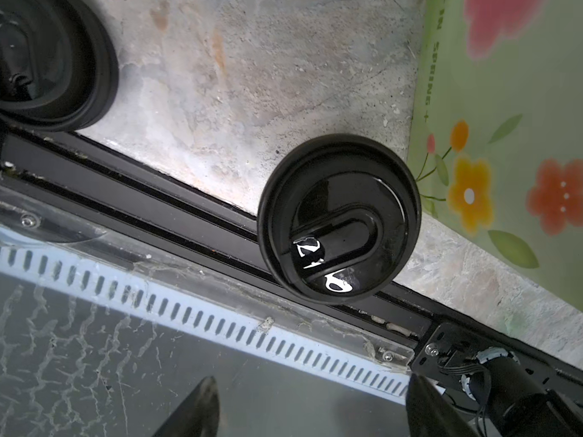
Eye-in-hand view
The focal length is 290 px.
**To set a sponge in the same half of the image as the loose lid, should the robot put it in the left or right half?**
left

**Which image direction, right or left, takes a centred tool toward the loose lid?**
left

